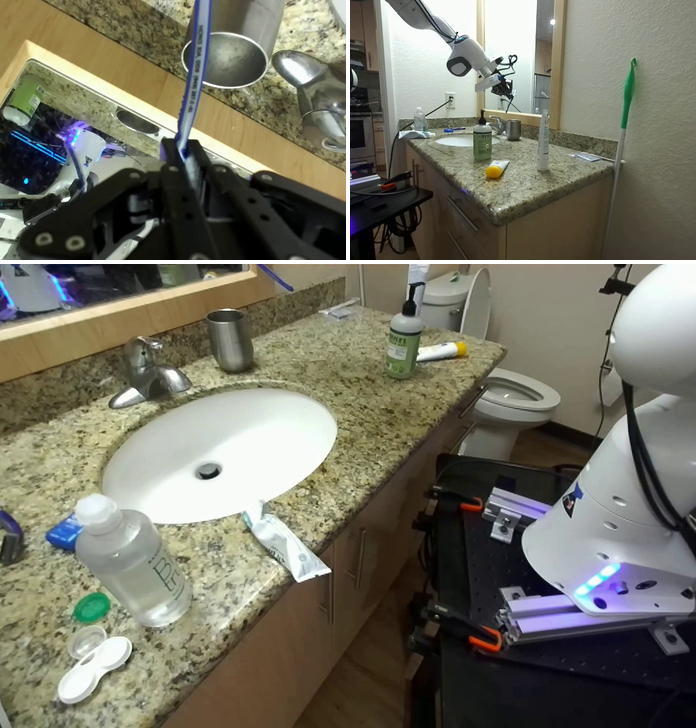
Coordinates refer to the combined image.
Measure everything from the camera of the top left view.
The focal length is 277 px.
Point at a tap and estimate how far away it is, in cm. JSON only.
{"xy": [326, 93], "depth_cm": 33.7}
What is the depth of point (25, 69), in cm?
31.0
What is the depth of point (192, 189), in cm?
10.4
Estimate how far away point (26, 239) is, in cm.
8.2
